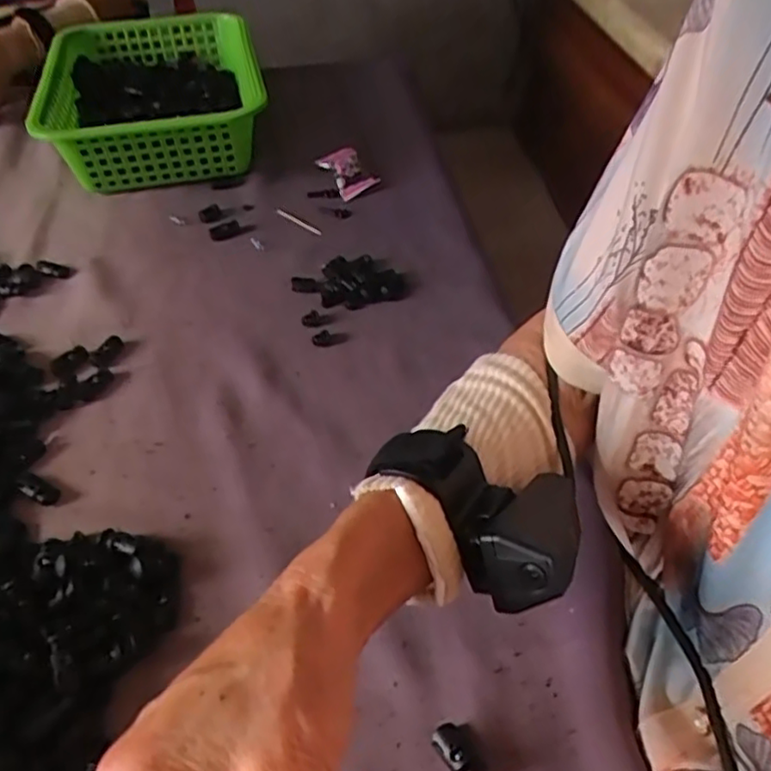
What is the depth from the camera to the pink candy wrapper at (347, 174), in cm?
66.4
